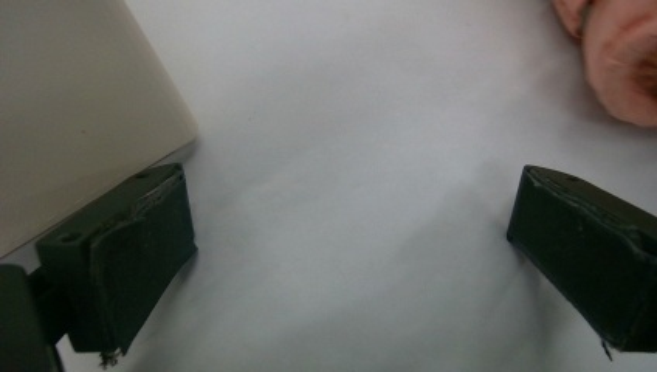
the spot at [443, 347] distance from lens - 8 cm
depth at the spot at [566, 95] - 11 cm
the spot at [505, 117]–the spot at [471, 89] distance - 2 cm
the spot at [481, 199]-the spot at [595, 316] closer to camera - The spot at [595, 316]
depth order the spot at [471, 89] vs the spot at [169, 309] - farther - The spot at [471, 89]
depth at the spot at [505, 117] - 11 cm
